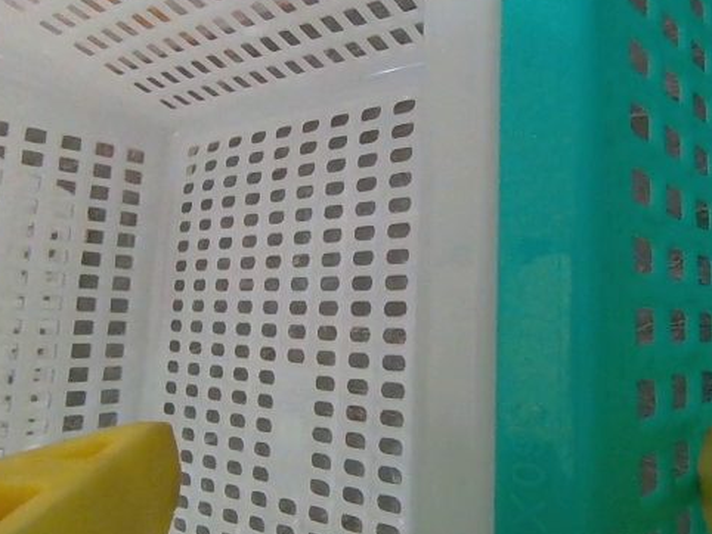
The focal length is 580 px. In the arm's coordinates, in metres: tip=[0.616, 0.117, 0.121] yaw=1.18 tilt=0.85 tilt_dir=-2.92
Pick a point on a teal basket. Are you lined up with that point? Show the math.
Teal basket: pixel (700, 248)
Spot straight below the gripper: (602, 408)
Error right in the image: about 0.038 m
Error up in the image: about 0.035 m
Image right, in the arm's axes = (cos(yaw), sin(yaw)) = (cos(1.18), sin(1.18)) = (0.381, 0.925)
Image up, in the arm's axes = (-sin(yaw), cos(yaw)) = (-0.925, 0.381)
Move = error right * image right + error up * image up = 0.038 * (0.381, 0.925) + 0.035 * (-0.925, 0.381) = (-0.018, 0.048) m
Target = tip + move = (0.616, 0.117) + (-0.018, 0.048) = (0.598, 0.165) m
Distance to move = sqrt((-0.018)^2 + 0.048^2) = 0.051 m
Lined up (within 0.02 m)? 0.051 >= 0.02, so no
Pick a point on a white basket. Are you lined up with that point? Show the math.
White basket: pixel (228, 163)
Spot straight below the gripper: (602, 408)
Error right in the image: about -0.164 m
Error up in the image: about 0.102 m
Image right, in the arm's axes = (cos(yaw), sin(yaw)) = (cos(1.18), sin(1.18)) = (0.381, 0.925)
Image up, in the arm's axes = (-sin(yaw), cos(yaw)) = (-0.925, 0.381)
Move = error right * image right + error up * image up = -0.164 * (0.381, 0.925) + 0.102 * (-0.925, 0.381) = (-0.157, -0.113) m
Target = tip + move = (0.616, 0.117) + (-0.157, -0.113) = (0.459, 0.004) m
Distance to move = sqrt((-0.157)^2 + (-0.113)^2) = 0.193 m
Lined up (within 0.02 m)? 0.193 >= 0.02, so no
